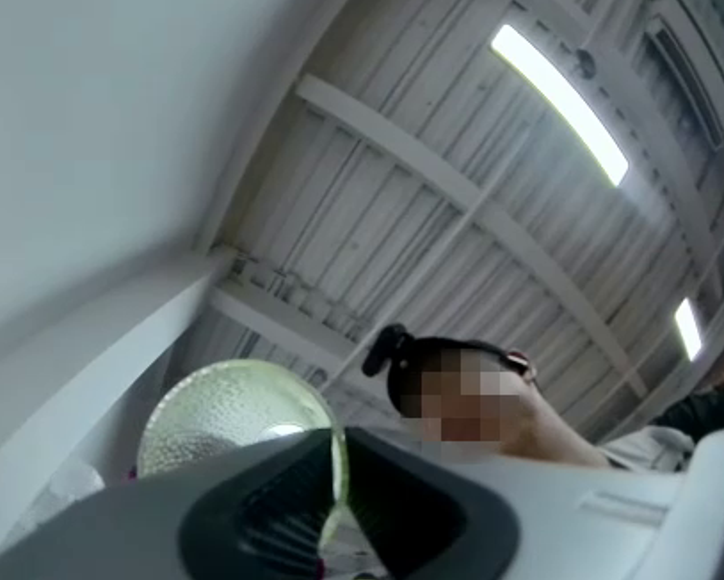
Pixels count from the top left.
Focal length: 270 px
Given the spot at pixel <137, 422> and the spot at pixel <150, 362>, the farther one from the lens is the spot at pixel <137, 422>.
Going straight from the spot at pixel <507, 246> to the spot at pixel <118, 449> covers 3.75 metres.
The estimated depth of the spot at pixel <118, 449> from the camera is 1.68 metres.
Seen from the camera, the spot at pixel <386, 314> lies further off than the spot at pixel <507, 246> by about 0.45 metres.
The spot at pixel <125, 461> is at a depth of 1.91 metres.
